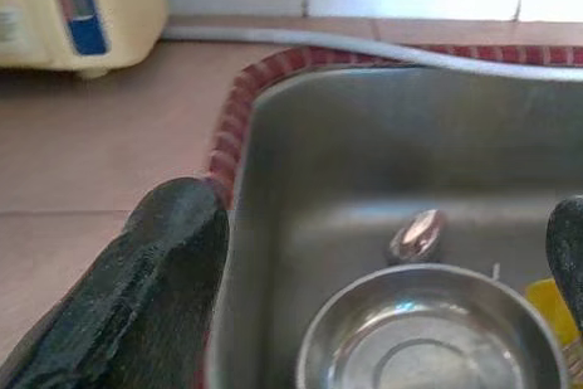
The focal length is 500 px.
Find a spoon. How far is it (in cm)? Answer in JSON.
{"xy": [416, 234], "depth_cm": 42.2}
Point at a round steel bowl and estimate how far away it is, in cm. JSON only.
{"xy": [424, 379], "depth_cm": 33.8}
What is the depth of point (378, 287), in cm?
37.8
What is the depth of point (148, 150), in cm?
26.0
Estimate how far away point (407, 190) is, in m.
0.446
